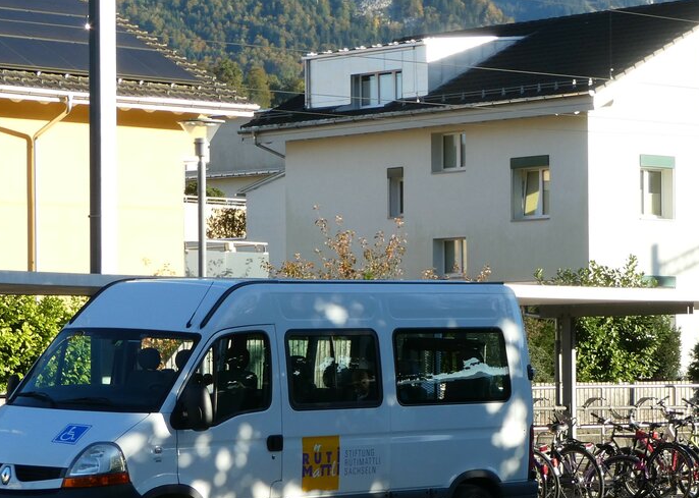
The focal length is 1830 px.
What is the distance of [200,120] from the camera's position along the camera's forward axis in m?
31.3

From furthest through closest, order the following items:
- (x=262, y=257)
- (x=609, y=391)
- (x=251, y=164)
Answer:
(x=251, y=164)
(x=262, y=257)
(x=609, y=391)

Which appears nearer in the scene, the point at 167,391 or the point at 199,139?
the point at 167,391

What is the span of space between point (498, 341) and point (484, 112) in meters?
29.2

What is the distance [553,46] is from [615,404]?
803 inches

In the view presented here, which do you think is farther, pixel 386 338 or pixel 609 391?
pixel 609 391

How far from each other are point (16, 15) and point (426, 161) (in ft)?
52.7

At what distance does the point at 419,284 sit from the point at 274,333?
6.30 feet

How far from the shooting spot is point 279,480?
14353 millimetres

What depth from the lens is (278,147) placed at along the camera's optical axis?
6150 centimetres

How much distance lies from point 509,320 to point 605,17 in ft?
115

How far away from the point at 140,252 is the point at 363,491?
1823 centimetres

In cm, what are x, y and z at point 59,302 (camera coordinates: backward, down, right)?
(-2827, 84, -450)

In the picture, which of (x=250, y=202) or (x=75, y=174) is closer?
(x=75, y=174)

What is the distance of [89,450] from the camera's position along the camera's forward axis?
43.5 ft

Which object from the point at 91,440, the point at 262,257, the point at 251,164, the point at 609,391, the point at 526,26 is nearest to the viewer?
the point at 91,440

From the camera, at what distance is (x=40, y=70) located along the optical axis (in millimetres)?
30730

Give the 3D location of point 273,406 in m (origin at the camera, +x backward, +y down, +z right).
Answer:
(-14.39, 1.24, -0.60)

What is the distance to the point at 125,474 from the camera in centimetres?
1325

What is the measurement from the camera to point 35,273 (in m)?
16.6

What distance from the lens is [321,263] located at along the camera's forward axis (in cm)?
4757

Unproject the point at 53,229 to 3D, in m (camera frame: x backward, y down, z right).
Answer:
(-31.67, -0.34, -5.14)

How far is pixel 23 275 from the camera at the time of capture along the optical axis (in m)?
16.6
